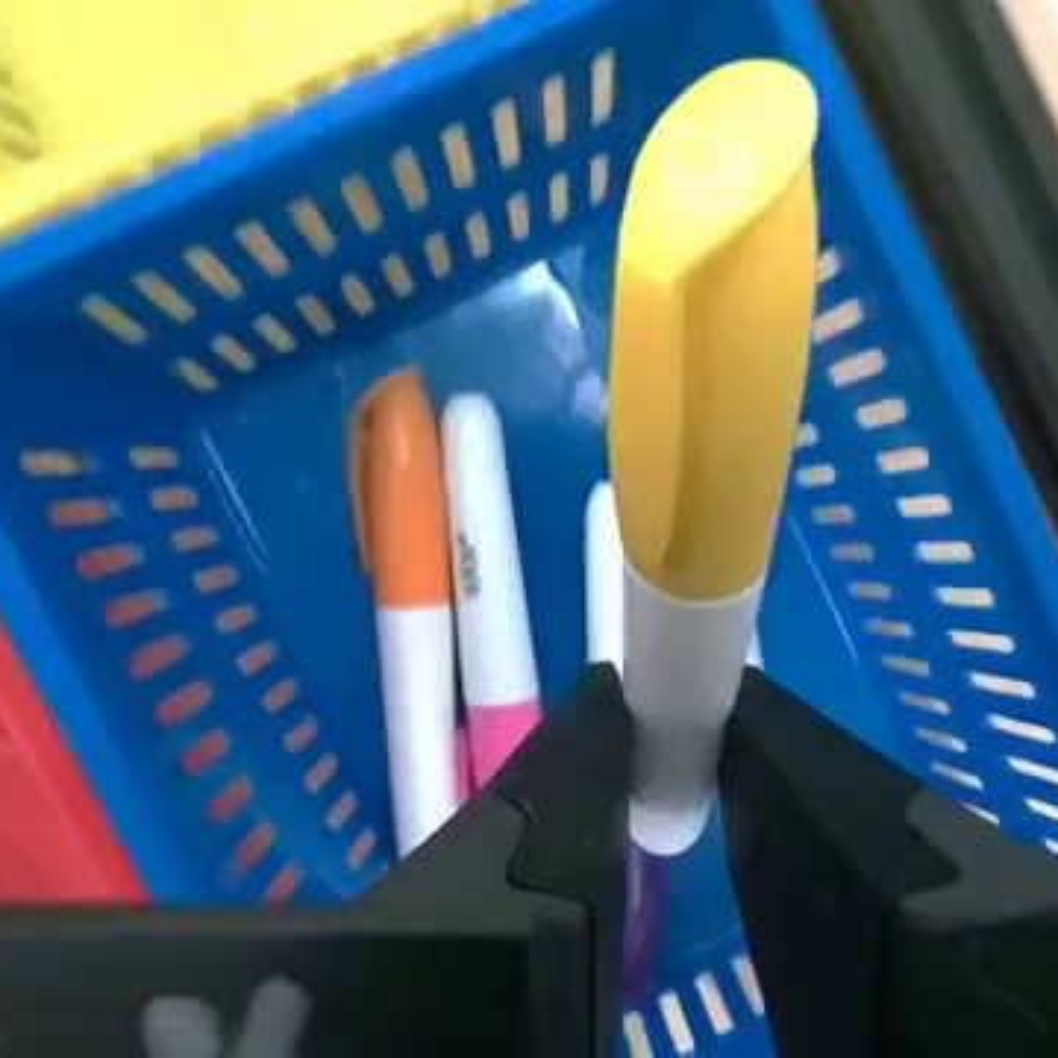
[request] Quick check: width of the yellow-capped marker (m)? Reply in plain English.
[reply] The yellow-capped marker measures 0.013m across.
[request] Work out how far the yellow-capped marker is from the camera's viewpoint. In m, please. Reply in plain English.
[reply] The yellow-capped marker has a depth from the camera of 0.059m.
